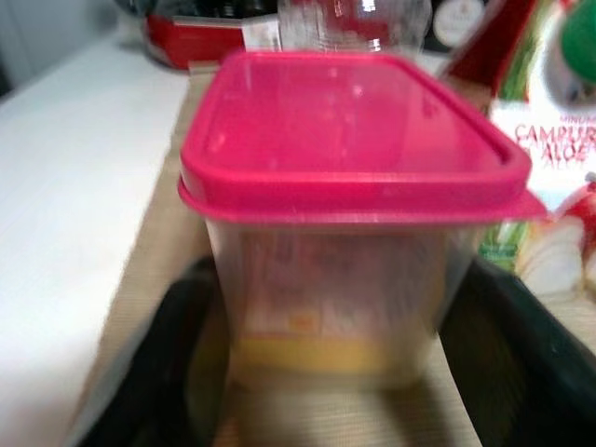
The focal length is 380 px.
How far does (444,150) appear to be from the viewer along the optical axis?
7.5cm

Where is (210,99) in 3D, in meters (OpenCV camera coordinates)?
(-0.023, -0.032, 0.097)

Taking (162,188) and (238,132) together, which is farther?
(162,188)

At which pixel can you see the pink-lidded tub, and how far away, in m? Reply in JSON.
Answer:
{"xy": [345, 214], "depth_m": 0.062}

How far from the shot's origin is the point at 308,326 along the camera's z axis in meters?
0.088

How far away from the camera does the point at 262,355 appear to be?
9.4cm

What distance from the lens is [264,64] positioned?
120 millimetres

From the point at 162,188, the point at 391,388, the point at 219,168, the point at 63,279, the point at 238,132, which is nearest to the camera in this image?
the point at 219,168

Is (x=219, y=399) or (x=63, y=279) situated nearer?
(x=219, y=399)

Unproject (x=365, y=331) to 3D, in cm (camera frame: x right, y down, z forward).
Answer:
(1.5, 2.5, 8.8)

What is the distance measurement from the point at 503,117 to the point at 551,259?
0.160 feet

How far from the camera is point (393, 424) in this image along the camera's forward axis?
9.6 cm

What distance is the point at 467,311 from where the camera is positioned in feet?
0.259

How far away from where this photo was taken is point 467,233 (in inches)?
2.77

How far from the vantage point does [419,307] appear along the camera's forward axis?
83 millimetres

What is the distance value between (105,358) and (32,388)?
0.060ft

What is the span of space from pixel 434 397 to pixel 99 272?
0.116 m

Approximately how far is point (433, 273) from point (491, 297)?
11 millimetres
